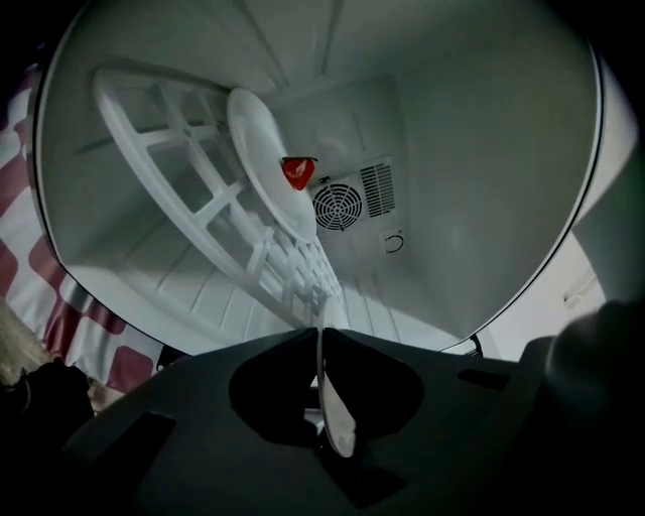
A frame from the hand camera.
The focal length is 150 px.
Estimate the camera's range to pixel [362, 178]. Measure in centimetres.
Answer:
20.8 cm
Tell me how far it is between pixel [319, 219] and pixel [436, 221]. Measure in centimetres.
Answer:
17.7 cm
What's the z-distance of pixel [436, 221] from the camera, in centimetres?
Answer:
18.6 cm
What's farther from the viewpoint: pixel [231, 289] or pixel [319, 219]?
Answer:
pixel [231, 289]
distance from camera to pixel [252, 237], in centimetres?
Answer:
8.2 cm
How far away does pixel [215, 257] sit from the point where this was shot, in centimetres?
Answer:
5.0 cm
Distance of pixel [438, 150] from camera < 6 cm? (Y/N)
Answer:
N
